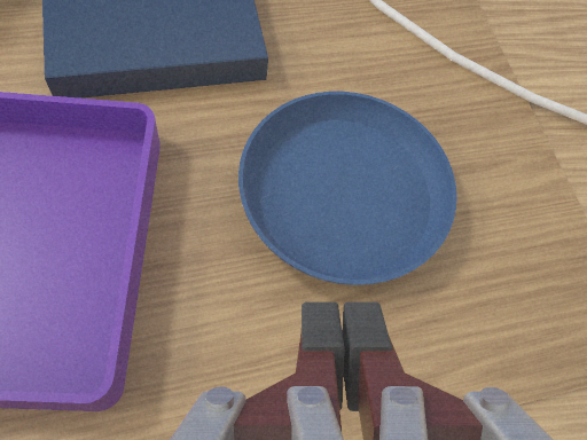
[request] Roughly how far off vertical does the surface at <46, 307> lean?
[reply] ~90°.
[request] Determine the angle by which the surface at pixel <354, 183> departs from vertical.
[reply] ~90°.
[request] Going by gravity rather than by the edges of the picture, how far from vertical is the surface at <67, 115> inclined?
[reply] ~0°.
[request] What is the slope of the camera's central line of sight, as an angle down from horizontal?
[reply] ~63°.
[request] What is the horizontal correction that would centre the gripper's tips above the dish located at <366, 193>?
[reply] ~0.08 metres.
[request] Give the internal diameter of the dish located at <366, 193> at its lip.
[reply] ~0.08 metres.
